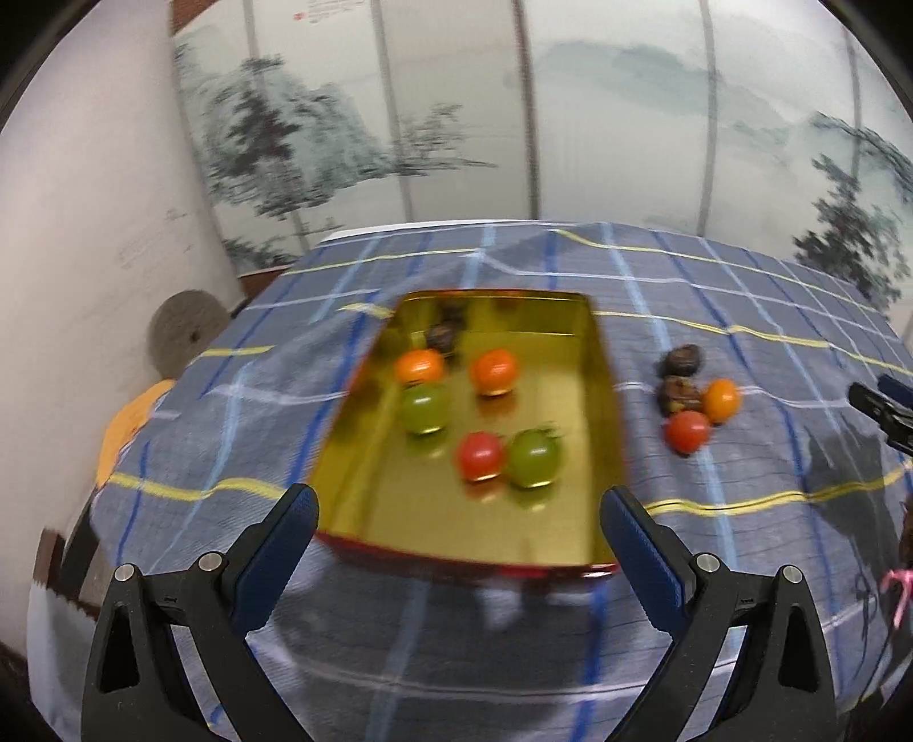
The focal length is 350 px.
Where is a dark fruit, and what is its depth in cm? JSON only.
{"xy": [683, 362], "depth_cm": 25.0}
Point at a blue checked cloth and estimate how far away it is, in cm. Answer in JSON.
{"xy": [372, 658], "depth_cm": 14.2}
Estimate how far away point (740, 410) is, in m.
0.230
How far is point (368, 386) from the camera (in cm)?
25.8
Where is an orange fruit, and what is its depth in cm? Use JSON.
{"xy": [720, 398], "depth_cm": 21.6}
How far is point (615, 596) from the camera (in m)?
0.155
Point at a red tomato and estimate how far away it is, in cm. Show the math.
Location: (480, 454)
Endpoints: (456, 461), (504, 450)
Apparent size = √((504 − 456)² + (461 − 450)²) = 49 px
True size ≈ 3.1 cm
Depth = focal length × true size ÷ apparent size = 350 × 3.1 ÷ 49 = 22.1 cm
